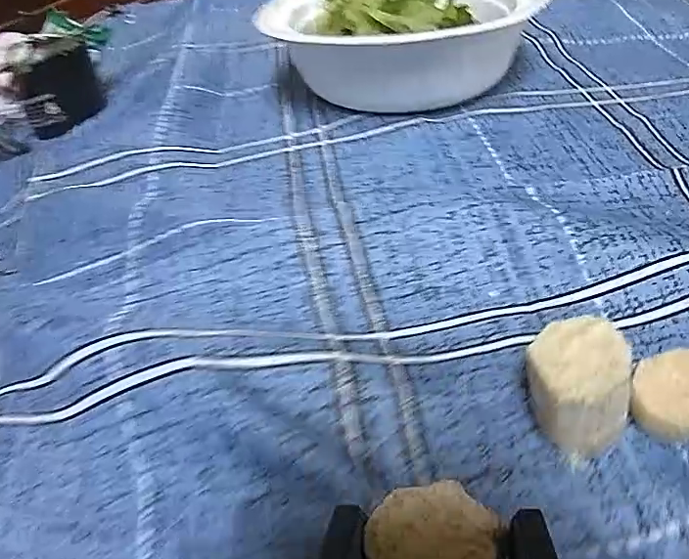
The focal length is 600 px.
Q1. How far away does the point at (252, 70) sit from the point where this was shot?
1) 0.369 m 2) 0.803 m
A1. 1) 0.369 m

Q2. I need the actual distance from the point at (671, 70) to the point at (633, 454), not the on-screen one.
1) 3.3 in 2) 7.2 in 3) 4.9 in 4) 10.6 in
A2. 4) 10.6 in

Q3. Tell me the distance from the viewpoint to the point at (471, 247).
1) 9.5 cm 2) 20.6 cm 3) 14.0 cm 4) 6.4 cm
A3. 2) 20.6 cm

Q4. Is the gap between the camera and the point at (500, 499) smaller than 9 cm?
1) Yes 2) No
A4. 2) No

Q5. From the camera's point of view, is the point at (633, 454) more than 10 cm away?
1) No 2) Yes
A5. 2) Yes

